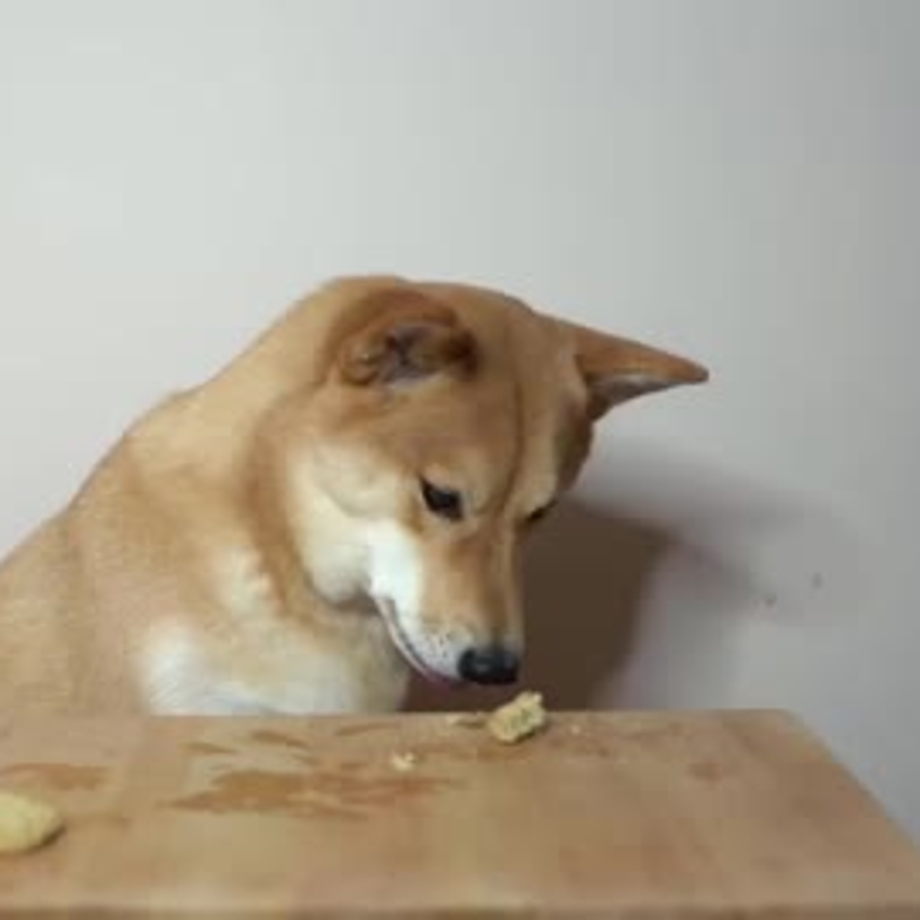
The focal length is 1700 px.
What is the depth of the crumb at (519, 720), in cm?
111.1
